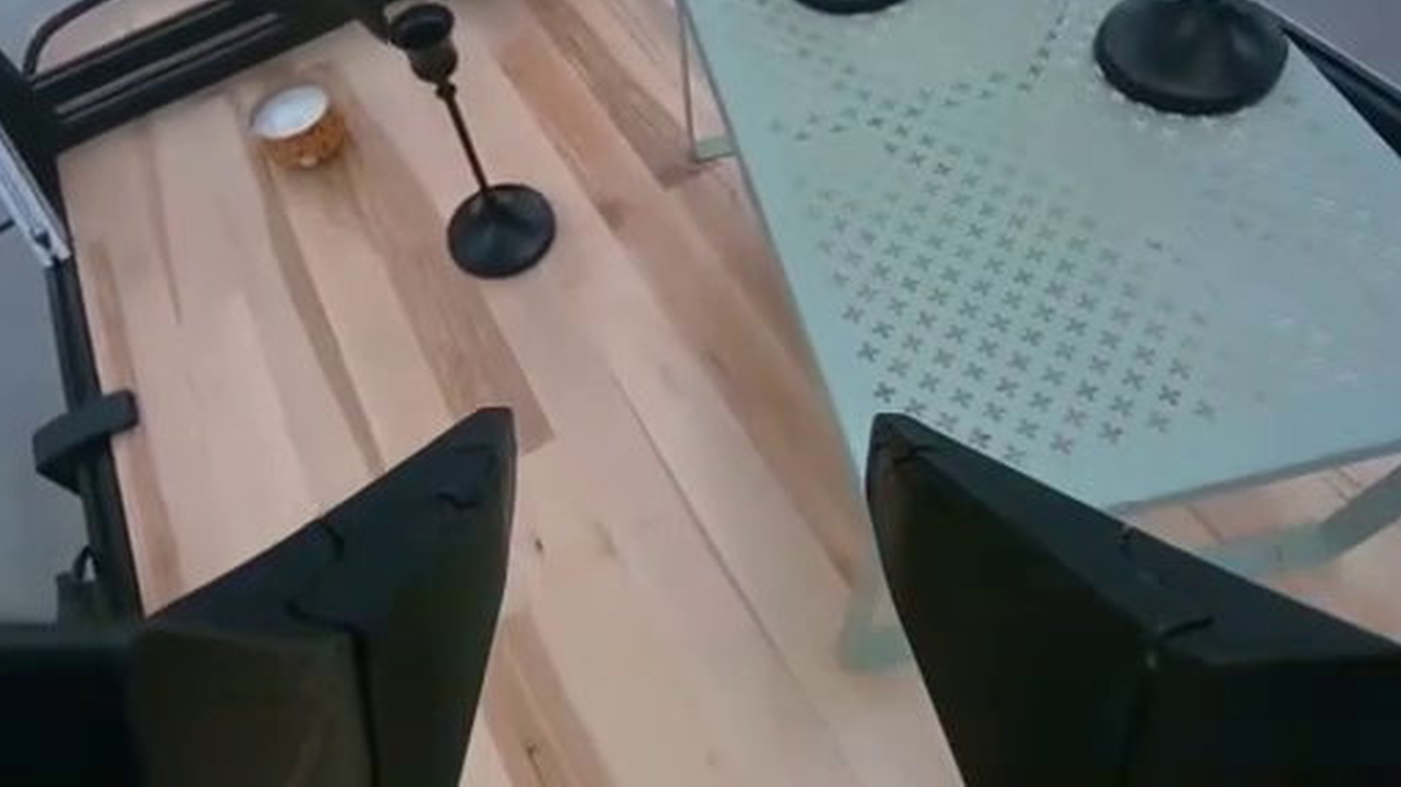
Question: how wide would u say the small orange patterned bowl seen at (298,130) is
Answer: about 5.5 cm

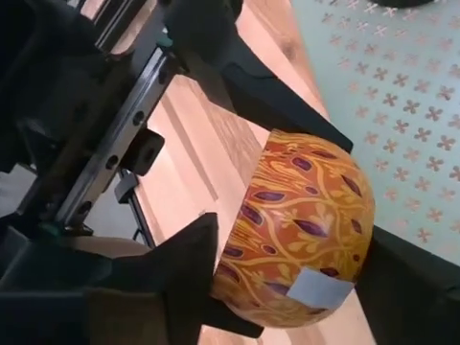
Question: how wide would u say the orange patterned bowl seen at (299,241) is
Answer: about 3.6 cm

